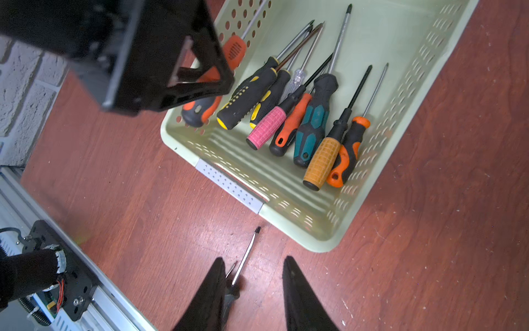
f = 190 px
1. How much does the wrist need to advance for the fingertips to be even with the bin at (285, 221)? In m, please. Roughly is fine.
0.06 m
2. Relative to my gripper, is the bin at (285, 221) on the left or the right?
right
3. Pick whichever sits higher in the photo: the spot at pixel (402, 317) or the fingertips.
the fingertips
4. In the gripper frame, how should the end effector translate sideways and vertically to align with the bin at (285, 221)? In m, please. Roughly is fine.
0.02 m right, then 0.02 m down
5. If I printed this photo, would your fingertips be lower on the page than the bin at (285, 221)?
yes
